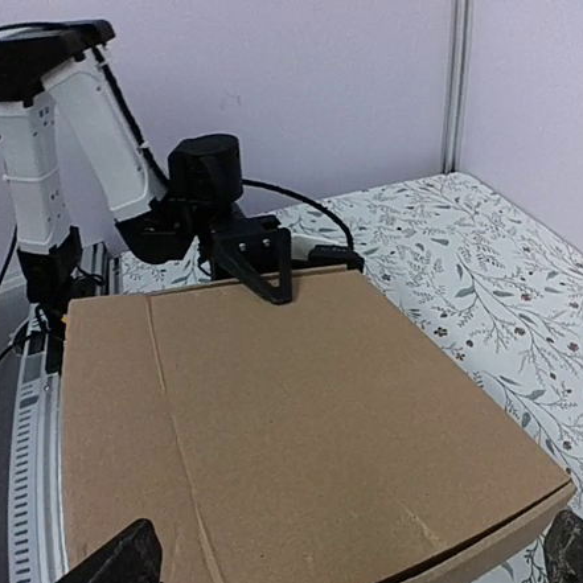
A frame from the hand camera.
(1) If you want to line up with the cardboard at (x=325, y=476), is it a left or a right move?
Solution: Left
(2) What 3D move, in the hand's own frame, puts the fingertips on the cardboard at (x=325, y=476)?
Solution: Left by 0.011 metres, down by 0.068 metres and forward by 0.091 metres
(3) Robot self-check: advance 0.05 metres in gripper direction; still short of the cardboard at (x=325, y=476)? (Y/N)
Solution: Y
